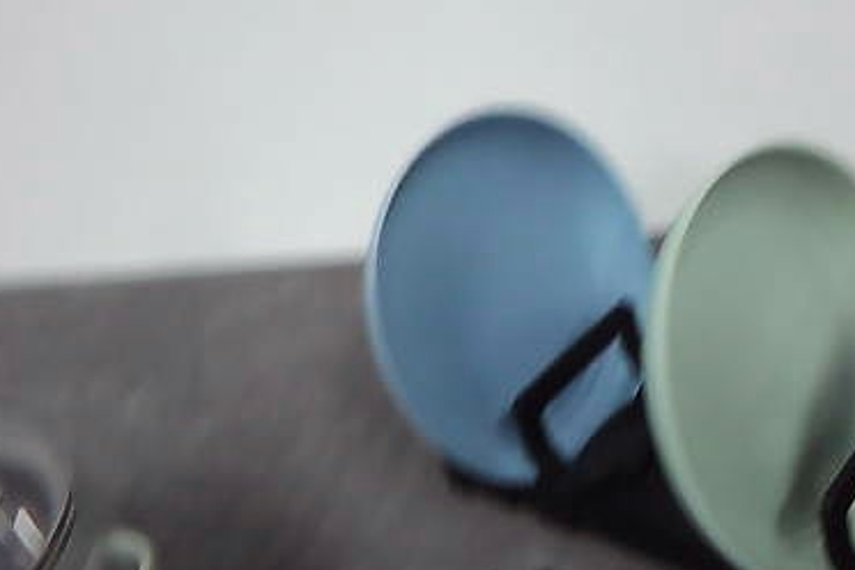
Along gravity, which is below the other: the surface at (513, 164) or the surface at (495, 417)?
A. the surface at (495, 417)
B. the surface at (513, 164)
A
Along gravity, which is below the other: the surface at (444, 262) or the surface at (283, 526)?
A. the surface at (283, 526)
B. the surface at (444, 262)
A
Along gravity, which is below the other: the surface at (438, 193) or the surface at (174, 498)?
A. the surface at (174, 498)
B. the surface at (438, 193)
A
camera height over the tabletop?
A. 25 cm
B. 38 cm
B
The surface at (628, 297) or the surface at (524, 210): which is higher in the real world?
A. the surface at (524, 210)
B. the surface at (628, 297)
A
